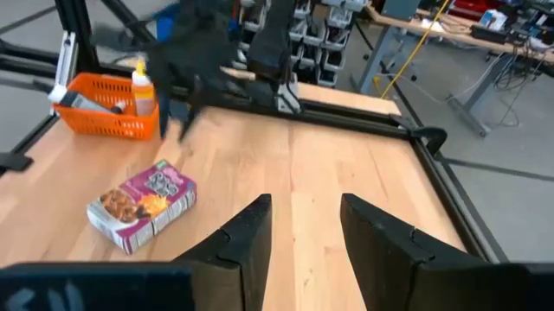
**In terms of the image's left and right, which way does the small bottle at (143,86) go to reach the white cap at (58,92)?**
left

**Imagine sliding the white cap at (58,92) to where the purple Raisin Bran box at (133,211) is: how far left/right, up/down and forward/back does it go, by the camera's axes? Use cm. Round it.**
17 cm to the right, 17 cm down and 9 cm back

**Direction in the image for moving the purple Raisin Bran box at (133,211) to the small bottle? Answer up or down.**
up

